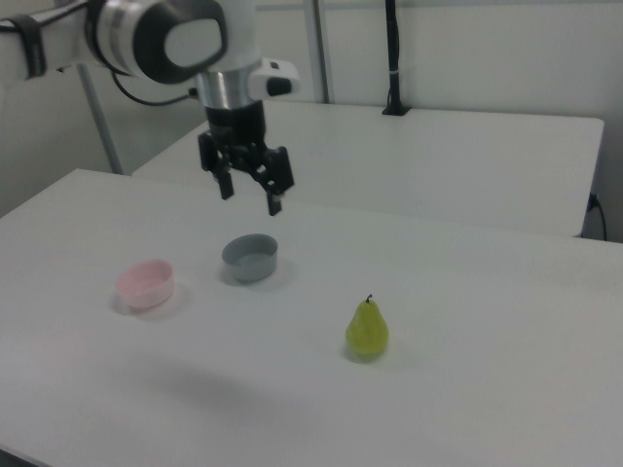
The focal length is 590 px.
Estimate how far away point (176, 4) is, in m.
0.61
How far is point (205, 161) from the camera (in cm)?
84.9
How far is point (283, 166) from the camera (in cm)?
77.8
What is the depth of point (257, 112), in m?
0.76
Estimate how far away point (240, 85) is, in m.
0.71
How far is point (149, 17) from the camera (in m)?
0.60
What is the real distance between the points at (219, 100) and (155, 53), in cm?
12.3
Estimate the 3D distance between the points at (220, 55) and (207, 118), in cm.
10.5
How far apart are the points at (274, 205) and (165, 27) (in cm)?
29.3
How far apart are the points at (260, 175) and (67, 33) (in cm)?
28.4
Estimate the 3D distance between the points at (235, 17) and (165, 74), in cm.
10.9
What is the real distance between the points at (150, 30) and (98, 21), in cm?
7.9
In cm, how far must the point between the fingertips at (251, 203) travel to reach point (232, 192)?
4.4
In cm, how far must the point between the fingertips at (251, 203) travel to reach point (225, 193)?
4.5
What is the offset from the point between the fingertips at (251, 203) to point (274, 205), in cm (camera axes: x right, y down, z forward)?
3.7, 0.5, -4.1
